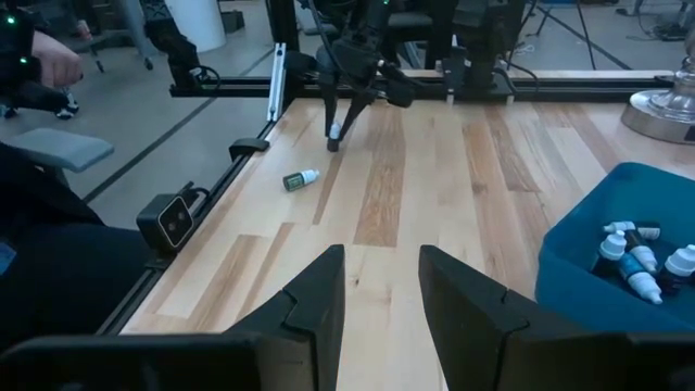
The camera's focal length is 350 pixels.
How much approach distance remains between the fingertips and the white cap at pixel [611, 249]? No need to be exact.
about 18 cm
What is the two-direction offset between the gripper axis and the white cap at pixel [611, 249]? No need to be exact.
22 cm to the right / 9 cm down
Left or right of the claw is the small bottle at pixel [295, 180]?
left
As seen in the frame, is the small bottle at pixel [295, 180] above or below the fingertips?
above
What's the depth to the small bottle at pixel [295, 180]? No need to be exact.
about 46 cm
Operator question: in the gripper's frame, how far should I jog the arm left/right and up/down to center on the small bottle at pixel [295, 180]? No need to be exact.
8 cm to the left / 8 cm down
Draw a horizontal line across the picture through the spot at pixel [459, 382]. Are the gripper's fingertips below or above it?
above
